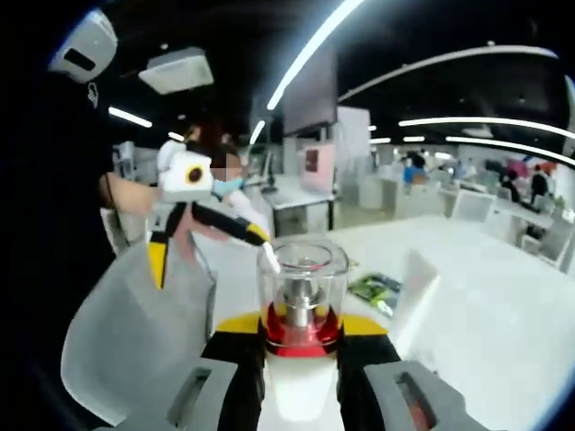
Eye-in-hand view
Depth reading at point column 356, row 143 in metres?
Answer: 4.24
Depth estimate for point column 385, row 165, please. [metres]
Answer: 3.17
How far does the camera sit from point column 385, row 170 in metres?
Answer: 3.19
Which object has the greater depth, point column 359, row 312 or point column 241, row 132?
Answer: point column 241, row 132
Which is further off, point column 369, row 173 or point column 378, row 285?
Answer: point column 369, row 173
